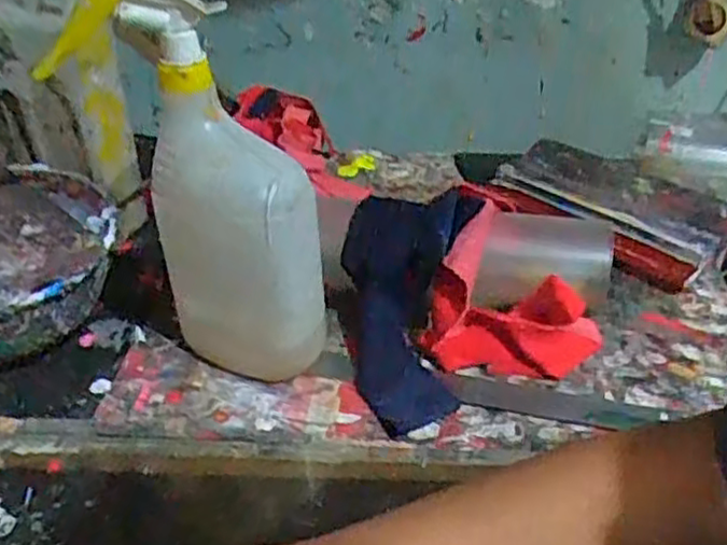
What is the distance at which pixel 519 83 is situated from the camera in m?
1.018

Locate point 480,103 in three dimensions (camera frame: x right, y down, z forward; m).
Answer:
(0.168, -0.241, 1.071)

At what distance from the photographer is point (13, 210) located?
0.498 meters

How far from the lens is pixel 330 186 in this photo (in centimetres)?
68.7

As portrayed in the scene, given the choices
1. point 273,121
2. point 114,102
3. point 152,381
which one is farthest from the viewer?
point 273,121

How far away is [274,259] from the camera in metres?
0.458

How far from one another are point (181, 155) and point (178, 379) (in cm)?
15.9

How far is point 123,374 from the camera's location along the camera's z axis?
52.7 centimetres

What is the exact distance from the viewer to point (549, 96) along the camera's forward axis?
1.055 m

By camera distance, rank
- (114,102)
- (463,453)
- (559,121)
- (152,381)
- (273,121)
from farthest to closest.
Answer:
1. (559,121)
2. (273,121)
3. (114,102)
4. (152,381)
5. (463,453)

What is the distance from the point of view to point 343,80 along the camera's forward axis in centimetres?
100.7

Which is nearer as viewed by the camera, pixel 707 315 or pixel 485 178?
pixel 707 315

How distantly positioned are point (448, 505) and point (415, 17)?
2.102 feet

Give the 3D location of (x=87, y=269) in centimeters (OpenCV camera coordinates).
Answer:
(-17.5, -0.2, 49.4)

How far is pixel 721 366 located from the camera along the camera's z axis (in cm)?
51.6

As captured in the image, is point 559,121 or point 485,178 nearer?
point 485,178

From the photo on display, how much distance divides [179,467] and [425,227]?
0.226 m

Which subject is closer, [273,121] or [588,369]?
[588,369]

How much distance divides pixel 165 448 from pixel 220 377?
0.202ft

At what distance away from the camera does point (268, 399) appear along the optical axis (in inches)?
19.93

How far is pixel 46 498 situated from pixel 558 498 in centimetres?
31.3

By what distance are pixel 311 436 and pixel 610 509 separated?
0.659ft

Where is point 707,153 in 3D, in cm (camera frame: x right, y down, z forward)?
(38.8, -13.5, 83.1)
